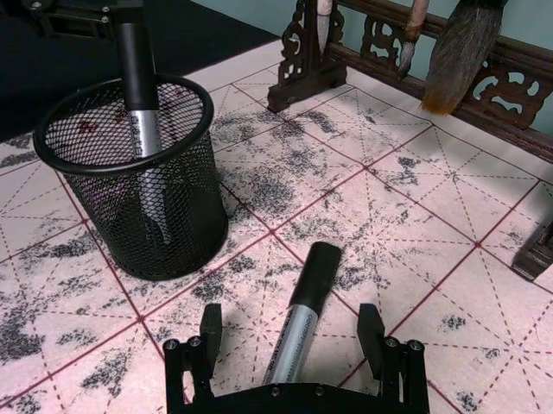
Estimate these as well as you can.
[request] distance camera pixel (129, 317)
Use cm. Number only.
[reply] 20.2
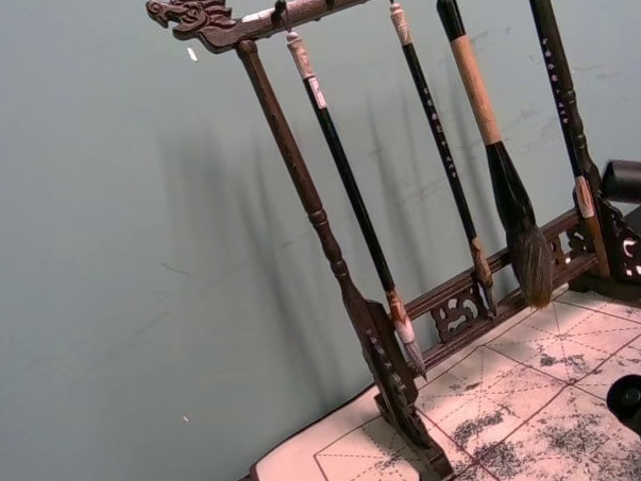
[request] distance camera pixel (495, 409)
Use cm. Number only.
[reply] 29.5
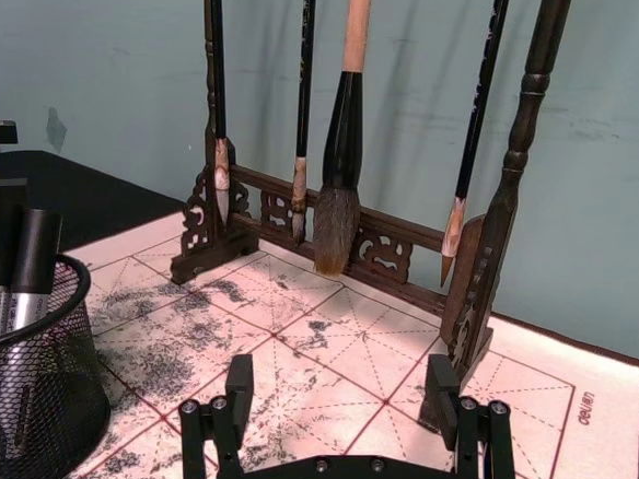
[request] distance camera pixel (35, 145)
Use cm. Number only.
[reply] 79.6
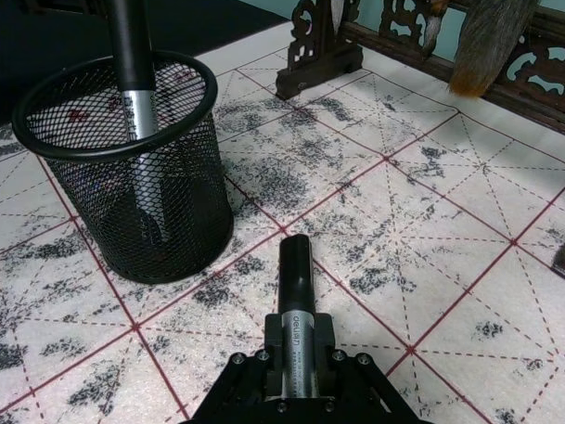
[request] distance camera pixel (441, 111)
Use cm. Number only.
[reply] 31.9
